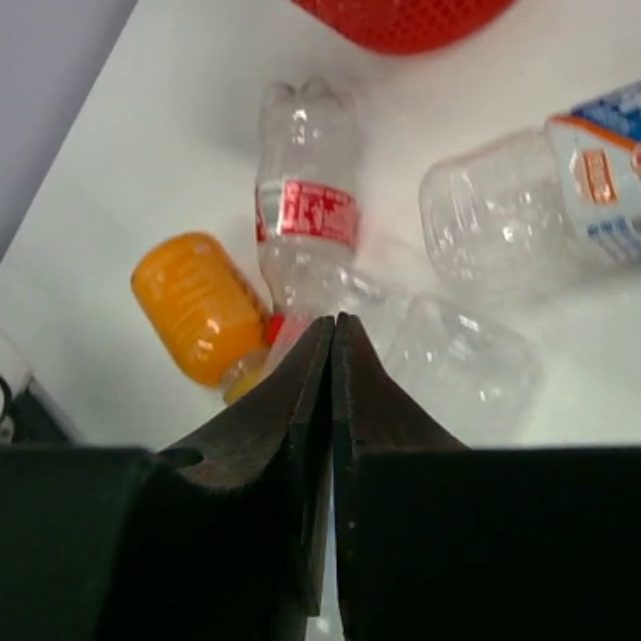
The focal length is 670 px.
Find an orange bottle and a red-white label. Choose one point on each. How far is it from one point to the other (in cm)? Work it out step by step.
Orange bottle: at (208, 317), depth ~ 38.2 cm
Red-white label: at (313, 210), depth ~ 37.6 cm
Offset across the image ~ 8.5 cm
Depth offset = 38.2 - 37.6 = 0.6 cm
Distance = sqrt(offset across the image**2 + depth offset**2) = sqrt(8.5**2 + 0.6**2) = 8.5 cm
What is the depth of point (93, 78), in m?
0.71
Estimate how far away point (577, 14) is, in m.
0.37
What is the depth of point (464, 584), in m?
0.03
